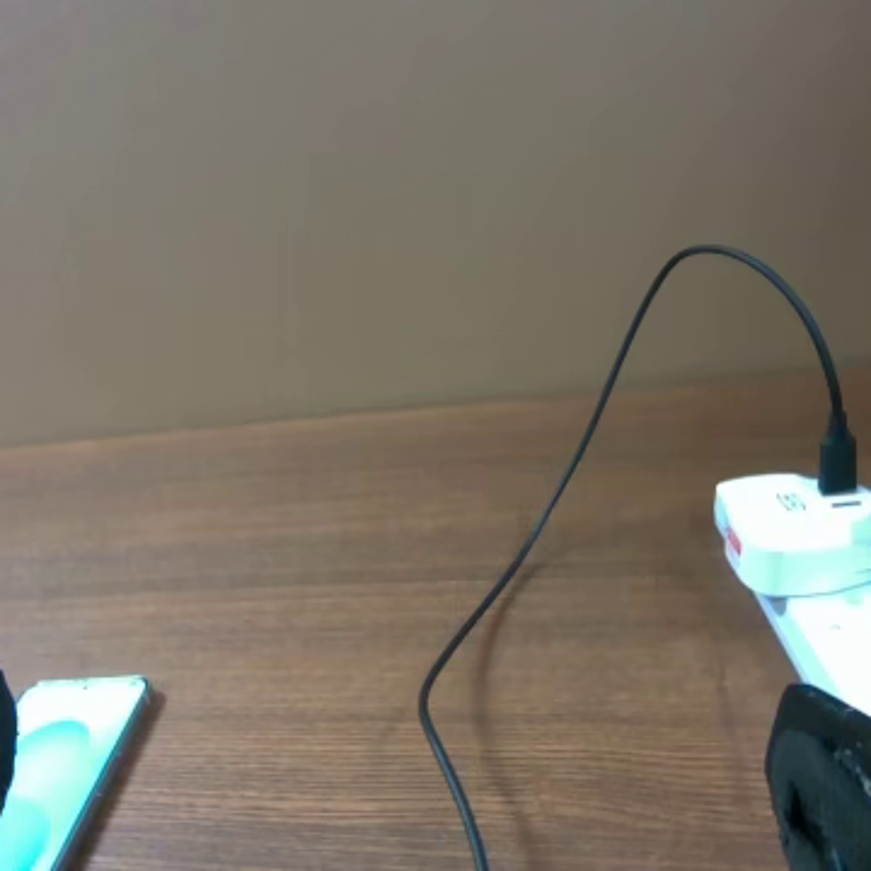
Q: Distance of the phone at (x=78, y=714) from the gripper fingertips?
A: 32.2 centimeters
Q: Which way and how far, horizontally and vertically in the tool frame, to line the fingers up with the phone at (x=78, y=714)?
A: 14.8 centimeters to the left / 20.0 centimeters down
